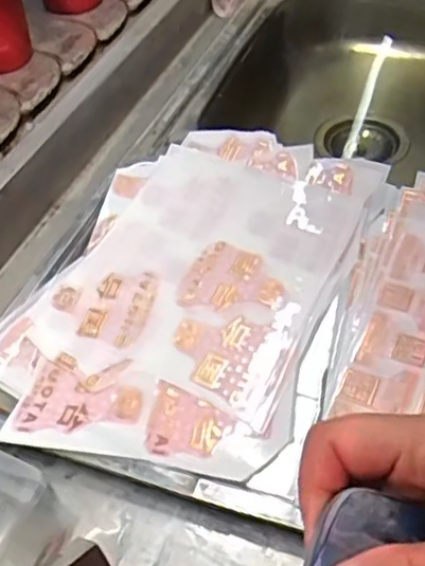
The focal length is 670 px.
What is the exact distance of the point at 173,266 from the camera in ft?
1.720

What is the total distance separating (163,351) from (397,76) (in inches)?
20.54

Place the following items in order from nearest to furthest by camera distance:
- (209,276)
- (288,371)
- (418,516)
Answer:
(418,516)
(288,371)
(209,276)

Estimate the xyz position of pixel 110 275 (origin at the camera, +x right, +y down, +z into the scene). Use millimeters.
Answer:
(-78, -7, 521)

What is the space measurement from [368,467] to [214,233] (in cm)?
31.7

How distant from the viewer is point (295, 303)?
492 millimetres

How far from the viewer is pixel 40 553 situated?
1.262ft

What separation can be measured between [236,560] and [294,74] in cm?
68.3

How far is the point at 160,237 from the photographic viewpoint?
1.802ft

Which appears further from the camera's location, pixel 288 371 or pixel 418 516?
pixel 288 371

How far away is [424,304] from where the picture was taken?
1.566ft

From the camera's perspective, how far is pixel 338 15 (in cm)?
92.1

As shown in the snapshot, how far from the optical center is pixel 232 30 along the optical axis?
0.800 meters

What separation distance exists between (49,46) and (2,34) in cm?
7.9

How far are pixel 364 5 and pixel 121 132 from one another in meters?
0.413

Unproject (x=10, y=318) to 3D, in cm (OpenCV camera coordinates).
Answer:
(-14.6, 2.5, 49.5)

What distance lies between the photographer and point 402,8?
889mm

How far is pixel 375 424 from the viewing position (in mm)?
259

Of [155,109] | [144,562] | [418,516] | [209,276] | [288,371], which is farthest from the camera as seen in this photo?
[155,109]

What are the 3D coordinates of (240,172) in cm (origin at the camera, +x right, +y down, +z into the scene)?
(2.4, -9.7, 58.1)

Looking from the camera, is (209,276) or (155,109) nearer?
(209,276)

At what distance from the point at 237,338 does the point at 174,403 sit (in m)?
0.066

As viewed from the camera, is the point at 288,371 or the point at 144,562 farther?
the point at 288,371
